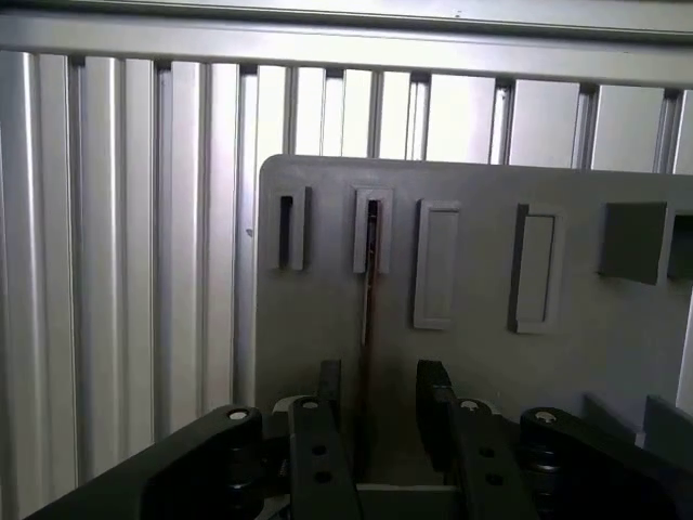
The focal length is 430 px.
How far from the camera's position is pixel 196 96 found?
197mm

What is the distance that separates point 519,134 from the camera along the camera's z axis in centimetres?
19.8

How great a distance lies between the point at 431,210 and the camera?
0.186 meters

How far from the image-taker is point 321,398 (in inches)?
4.64

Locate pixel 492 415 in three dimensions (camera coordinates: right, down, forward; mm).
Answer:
(37, 38, 108)

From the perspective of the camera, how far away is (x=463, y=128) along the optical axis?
19.8 centimetres

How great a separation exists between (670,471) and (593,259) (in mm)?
133

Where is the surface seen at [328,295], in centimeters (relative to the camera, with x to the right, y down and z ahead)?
(-0.9, 1.4, 19.8)

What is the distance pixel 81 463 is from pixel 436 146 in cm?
24.0

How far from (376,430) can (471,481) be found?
0.139 m

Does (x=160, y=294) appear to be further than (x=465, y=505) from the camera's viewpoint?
Yes

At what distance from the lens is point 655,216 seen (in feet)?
0.539

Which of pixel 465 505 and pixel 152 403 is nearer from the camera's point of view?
pixel 465 505

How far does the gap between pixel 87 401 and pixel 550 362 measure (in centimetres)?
23.1

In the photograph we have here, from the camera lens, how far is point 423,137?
199 millimetres

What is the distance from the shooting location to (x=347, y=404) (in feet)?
0.674

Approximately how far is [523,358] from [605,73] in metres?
0.137

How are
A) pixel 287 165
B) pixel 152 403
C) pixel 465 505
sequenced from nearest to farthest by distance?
pixel 465 505
pixel 287 165
pixel 152 403

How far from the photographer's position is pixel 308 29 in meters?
0.196

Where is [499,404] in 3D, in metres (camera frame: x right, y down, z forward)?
(0.074, 0.067, 0.205)

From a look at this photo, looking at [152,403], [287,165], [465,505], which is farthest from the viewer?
[152,403]

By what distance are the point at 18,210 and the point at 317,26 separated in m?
0.167

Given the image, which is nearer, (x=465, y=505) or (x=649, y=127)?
(x=465, y=505)
